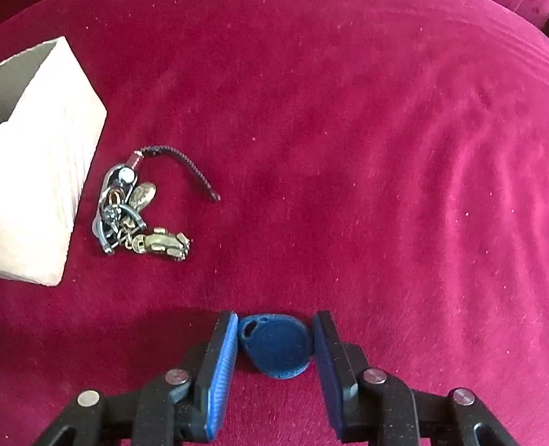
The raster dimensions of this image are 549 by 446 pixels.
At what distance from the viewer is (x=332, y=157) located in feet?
0.505

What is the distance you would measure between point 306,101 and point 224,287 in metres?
0.114

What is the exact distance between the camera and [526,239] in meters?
0.144

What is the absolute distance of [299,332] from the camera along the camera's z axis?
113mm

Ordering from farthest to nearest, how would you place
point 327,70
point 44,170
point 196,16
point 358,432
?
point 196,16, point 327,70, point 44,170, point 358,432

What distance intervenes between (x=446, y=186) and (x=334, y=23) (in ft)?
0.487

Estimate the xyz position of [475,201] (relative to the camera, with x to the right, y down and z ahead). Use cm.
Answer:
(12.0, -1.5, 15.0)

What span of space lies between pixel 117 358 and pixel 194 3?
0.271 meters

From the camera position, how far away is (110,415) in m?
0.059

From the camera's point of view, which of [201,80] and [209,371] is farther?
[201,80]

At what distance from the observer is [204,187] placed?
14.7cm

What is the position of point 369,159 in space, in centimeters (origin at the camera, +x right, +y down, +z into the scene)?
(5.1, -3.5, 15.4)

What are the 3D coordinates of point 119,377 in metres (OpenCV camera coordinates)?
(-0.075, 0.073, 0.116)

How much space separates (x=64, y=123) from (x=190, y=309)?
0.380 ft

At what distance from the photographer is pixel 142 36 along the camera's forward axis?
0.619 feet

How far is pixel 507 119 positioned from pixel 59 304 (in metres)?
0.325

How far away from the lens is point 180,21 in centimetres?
19.3

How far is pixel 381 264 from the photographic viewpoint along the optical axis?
137 mm

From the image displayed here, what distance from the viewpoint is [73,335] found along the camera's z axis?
0.121 metres

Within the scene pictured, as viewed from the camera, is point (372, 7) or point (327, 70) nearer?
point (327, 70)

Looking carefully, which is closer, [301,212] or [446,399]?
[446,399]

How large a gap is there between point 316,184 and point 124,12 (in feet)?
0.820

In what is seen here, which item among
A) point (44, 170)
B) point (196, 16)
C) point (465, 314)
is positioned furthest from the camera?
point (196, 16)
